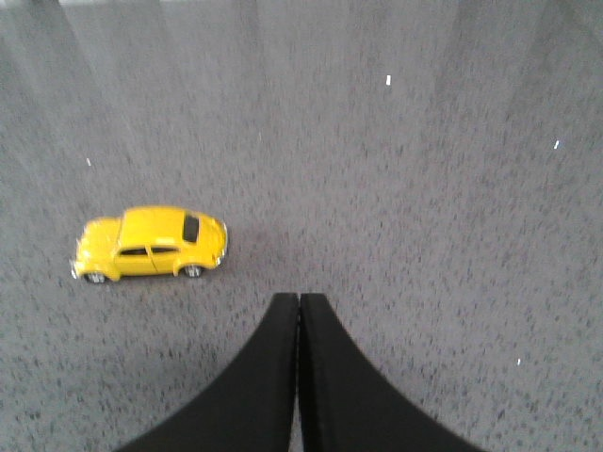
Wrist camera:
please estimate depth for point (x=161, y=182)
Around 0.402m
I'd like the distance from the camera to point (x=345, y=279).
Around 0.334m
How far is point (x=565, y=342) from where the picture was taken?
Around 0.300m
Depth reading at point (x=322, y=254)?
Around 0.349m
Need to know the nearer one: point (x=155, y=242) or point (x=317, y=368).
Point (x=317, y=368)
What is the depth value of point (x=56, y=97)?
Around 0.483m
